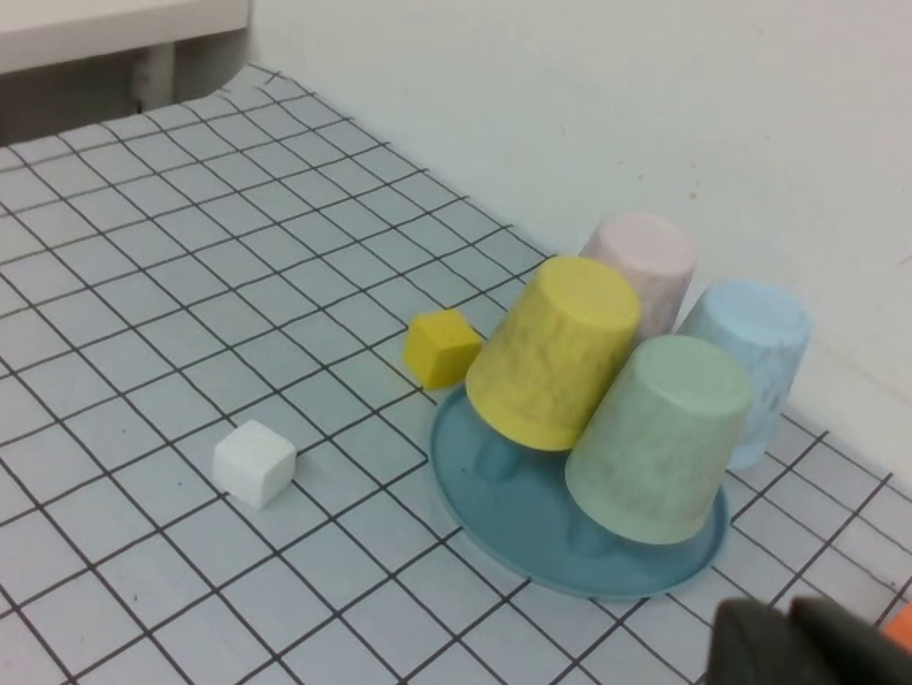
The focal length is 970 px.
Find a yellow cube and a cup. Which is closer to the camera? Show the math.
Yellow cube: at (444, 346), depth ~ 60.8 cm
Cup: at (644, 469), depth ~ 46.4 cm
Compare the depths: 46.4 < 60.8
Closer: cup
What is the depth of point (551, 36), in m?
0.70
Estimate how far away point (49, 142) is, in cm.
74.3
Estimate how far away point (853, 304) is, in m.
0.63
